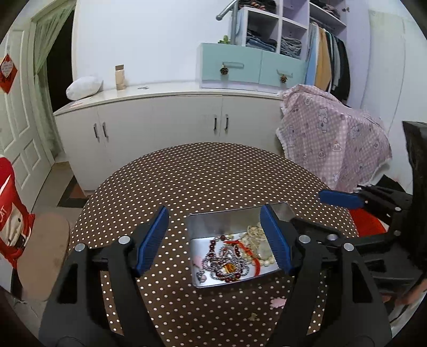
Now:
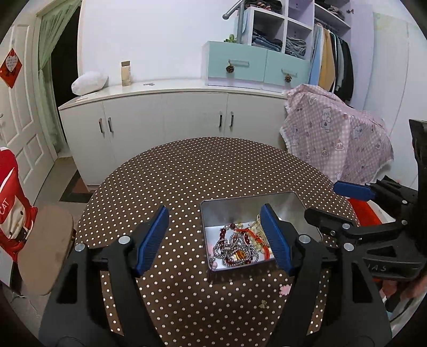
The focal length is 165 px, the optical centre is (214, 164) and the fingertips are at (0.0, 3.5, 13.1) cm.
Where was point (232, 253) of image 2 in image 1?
[221, 266]
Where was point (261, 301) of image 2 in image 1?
[251, 313]
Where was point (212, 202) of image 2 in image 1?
[199, 216]
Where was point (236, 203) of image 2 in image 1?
[225, 215]
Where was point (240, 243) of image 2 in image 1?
[230, 255]
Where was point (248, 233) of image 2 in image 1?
[238, 245]
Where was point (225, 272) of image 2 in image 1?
[214, 287]
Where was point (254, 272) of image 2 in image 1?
[244, 286]
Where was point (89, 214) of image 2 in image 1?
[85, 218]
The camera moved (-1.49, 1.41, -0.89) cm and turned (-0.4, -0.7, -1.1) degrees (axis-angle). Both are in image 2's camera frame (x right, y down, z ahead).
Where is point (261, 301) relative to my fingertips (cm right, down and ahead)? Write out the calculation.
Match in image 1: (251, 313)
Lens distortion: too large to triangulate
Depth ≈ 14.8 cm
Right of the camera ≈ 6.0 cm
Down from the camera ≈ 17.2 cm
Offset = (right, down, depth) − fingertips = (6.0, 17.2, 14.8) − (0.0, 3.5, 13.1) = (6.0, 13.7, 1.7) cm
Between the fingers? no
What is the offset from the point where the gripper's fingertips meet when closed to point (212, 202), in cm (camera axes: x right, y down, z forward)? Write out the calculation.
Match in image 1: (199, 216)
Lens distortion: small
Without the rotation = (199, 216) rotated by (0.4, 0.7, 1.1) degrees = (200, 214)
Shift in x = 200 − 212 = -12 px
Pixels from centre = 200 − 214 = -14 px
Depth = (focal length × move right − pixels from centre × move ahead) / shift = (165 × (-1.49) − (-14) × (-0.89)) / (-12) = (-245.85 − 12.46) / (-12) = -258.31 / (-12) = 21.5 cm
Right of the camera = (x − centre x) × depth / focal length = (212 − 214) × 21.5 / 165 = -0.3 cm
Down from the camera = (y − centre y) × depth / focal length = (202 − 164) × 21.5 / 165 = 5.0 cm
Offset = (right, down, depth) − fingertips = (-0.3, 5.0, 21.5) − (0.0, 3.5, 13.1) = (-0.3, 1.5, 8.4) cm
Between the fingers? no
